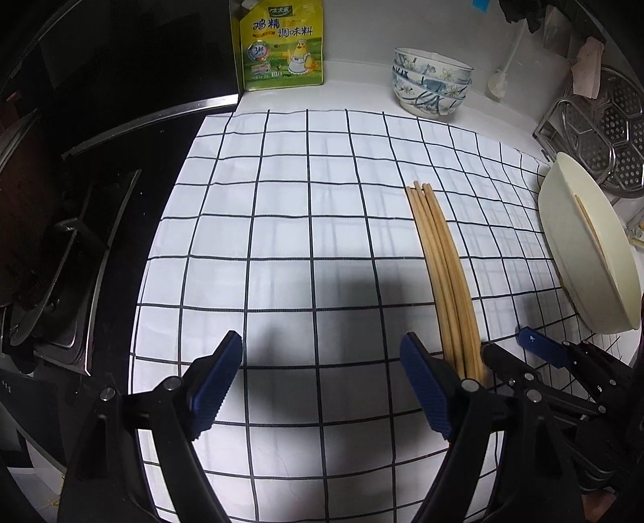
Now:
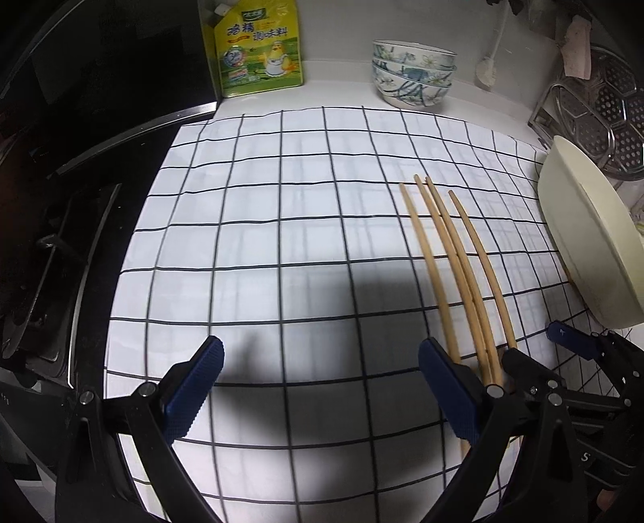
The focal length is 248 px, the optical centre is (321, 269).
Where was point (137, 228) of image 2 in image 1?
[165, 216]
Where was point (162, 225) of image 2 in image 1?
[193, 214]
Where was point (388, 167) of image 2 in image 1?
[406, 173]
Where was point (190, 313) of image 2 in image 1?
[226, 300]
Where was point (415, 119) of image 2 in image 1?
[431, 128]
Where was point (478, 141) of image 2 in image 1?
[487, 152]
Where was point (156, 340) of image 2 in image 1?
[190, 326]
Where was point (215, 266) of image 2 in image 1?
[250, 256]
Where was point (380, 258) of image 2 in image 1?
[400, 256]
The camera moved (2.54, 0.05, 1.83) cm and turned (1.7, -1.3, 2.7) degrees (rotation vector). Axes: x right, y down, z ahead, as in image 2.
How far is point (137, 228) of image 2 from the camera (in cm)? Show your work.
Same point in image 1: (165, 216)
Lens distortion: too large to triangulate
Estimated depth ≈ 17.1 cm
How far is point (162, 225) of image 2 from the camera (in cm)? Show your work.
Same point in image 1: (193, 214)
Lens distortion: too large to triangulate
Estimated depth ≈ 17.5 cm
